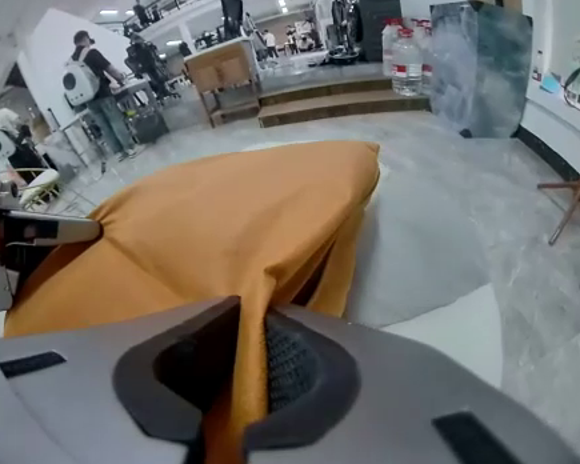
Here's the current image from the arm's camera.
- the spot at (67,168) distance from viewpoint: 192.9 centimeters
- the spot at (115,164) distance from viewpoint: 178.7 centimeters
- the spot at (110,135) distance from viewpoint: 164.9 centimeters
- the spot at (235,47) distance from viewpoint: 123.9 centimeters
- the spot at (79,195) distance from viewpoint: 141.5 centimeters
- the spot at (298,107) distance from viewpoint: 151.5 centimeters
